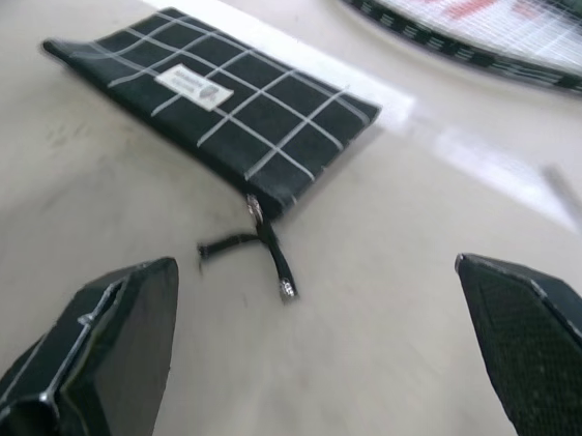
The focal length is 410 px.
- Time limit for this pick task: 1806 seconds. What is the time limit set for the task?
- 1806 seconds
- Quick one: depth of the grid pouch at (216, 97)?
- 24.6 cm
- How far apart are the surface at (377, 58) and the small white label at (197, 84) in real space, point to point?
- 15.9 cm
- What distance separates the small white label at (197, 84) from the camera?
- 25.3 cm
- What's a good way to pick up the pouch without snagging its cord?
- Grip the fabric body, clear of the cord.
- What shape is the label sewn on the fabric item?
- It is a small rectangle.
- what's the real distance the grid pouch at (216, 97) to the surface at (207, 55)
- 4.8 cm
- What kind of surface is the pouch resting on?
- A smooth, pale, shiny surface.
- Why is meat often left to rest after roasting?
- So it keeps more of its juices.
